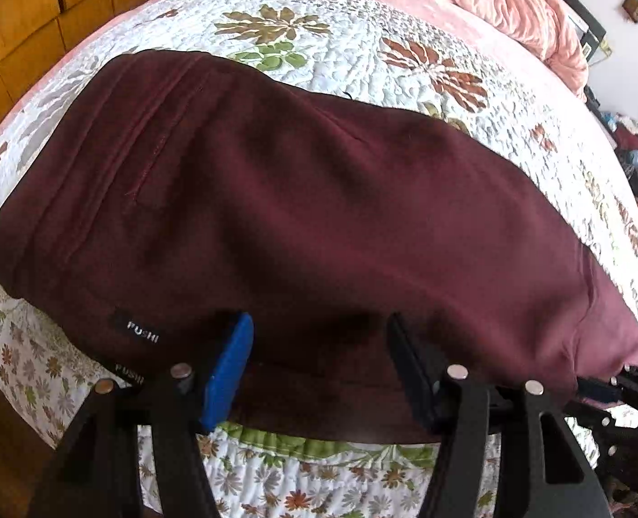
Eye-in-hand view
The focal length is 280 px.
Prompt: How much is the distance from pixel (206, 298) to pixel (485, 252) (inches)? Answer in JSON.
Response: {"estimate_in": 6.1}

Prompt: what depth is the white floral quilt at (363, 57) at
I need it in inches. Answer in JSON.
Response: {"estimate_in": 9.1}

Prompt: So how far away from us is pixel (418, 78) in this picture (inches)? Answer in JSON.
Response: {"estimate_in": 9.5}

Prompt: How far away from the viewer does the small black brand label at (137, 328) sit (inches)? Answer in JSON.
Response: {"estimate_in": 4.1}

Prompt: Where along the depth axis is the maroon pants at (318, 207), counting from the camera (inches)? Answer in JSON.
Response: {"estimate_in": 5.2}

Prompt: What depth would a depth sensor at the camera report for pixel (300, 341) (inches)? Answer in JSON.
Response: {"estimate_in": 4.7}

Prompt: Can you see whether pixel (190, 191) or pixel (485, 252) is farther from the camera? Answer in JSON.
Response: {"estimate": "pixel (485, 252)"}

